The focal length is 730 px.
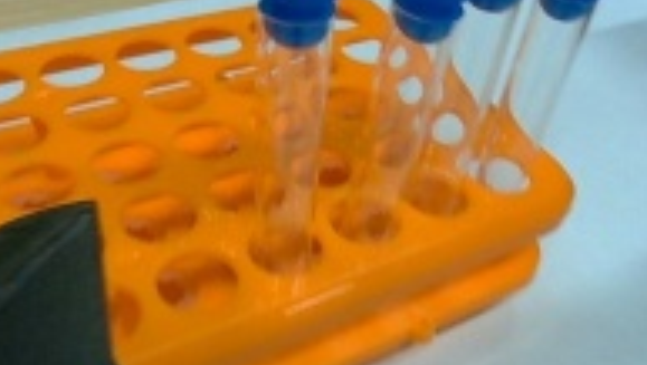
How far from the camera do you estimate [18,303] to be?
0.072 meters

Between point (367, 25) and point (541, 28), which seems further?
point (367, 25)

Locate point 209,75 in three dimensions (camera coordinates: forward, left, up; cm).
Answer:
(22.3, 3.4, 3.2)

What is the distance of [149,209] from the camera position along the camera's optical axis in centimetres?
18.2

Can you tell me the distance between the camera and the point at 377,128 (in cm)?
16.3

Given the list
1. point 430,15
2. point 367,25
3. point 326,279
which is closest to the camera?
point 430,15

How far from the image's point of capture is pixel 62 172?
0.187 metres

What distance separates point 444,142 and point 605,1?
0.885 ft

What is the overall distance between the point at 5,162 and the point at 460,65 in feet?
0.376

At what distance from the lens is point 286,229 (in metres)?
0.172

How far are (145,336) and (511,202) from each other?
10.1 cm

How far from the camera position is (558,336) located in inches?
8.72

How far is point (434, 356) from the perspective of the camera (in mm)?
212

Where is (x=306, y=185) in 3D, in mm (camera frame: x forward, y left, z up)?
(163, 4, -1)

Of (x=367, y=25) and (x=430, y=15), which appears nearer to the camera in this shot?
(x=430, y=15)

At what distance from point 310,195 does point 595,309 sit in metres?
0.118

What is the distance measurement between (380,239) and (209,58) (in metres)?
0.088

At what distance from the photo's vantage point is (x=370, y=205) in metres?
0.182

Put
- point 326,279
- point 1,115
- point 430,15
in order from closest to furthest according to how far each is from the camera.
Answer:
1. point 430,15
2. point 326,279
3. point 1,115

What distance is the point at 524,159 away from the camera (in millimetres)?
196

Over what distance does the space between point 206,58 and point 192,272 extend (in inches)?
3.34

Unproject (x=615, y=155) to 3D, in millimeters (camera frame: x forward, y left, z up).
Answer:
(295, -120, 11)
